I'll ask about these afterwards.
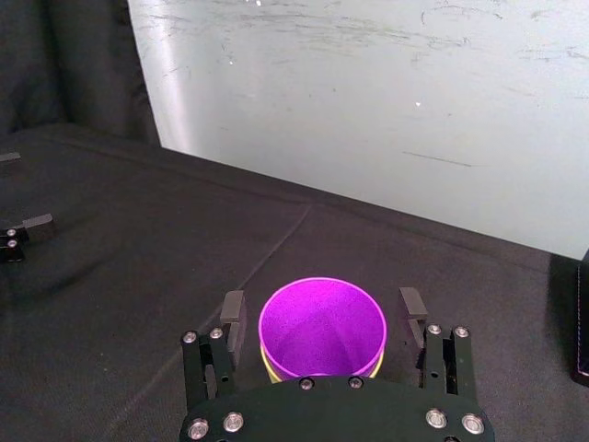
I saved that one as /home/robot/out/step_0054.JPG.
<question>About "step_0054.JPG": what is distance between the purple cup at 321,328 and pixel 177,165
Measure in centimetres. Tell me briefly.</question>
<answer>approx 39.5 cm</answer>
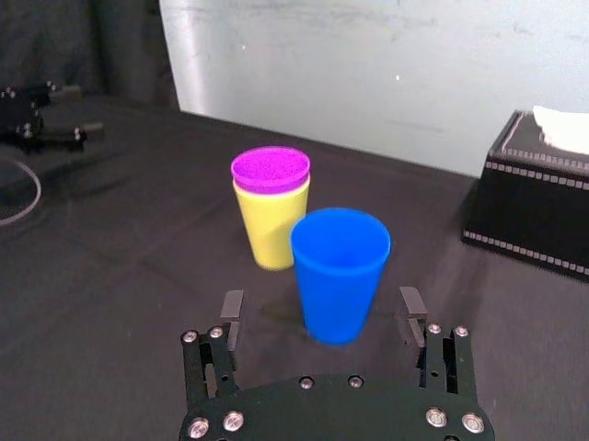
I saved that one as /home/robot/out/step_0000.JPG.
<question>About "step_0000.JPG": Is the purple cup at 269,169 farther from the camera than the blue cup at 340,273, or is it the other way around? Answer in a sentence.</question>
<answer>The purple cup, it's more distant.</answer>
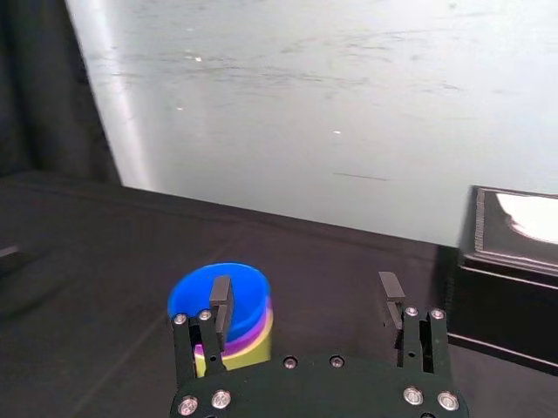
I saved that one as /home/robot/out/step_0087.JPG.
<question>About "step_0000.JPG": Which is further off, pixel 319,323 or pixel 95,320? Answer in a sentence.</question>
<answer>Pixel 95,320 is further.</answer>
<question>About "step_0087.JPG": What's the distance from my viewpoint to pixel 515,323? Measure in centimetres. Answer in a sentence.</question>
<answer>That's 26.0 cm.</answer>
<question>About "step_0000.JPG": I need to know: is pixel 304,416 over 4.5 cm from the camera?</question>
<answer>yep</answer>
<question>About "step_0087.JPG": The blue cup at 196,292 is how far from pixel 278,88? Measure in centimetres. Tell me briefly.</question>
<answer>Just about 54.9 cm.</answer>
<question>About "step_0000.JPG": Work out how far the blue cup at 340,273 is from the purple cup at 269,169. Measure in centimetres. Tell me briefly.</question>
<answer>Somewhere around 14.3 cm.</answer>
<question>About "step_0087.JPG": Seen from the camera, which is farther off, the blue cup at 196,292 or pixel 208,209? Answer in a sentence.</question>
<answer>Pixel 208,209 is farther.</answer>
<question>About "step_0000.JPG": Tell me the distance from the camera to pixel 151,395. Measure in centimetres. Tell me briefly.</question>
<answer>Roughly 23.4 cm.</answer>
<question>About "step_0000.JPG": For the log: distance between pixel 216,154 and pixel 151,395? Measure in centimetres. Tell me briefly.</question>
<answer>approx 37.6 cm</answer>
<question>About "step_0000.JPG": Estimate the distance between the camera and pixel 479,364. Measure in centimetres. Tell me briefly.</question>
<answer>24.5 cm.</answer>
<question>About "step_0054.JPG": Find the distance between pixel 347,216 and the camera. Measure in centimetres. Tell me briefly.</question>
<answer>Maybe 41.7 cm.</answer>
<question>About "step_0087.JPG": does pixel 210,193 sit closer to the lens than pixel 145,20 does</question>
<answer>nope</answer>
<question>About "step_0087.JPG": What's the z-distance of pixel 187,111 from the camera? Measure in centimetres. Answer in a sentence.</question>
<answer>It's 83.0 cm away.</answer>
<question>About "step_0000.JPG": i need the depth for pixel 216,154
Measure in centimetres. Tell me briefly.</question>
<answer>Estimated at 53.9 cm.</answer>
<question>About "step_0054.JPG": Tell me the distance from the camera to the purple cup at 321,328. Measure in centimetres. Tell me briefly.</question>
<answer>Close to 22.5 cm.</answer>
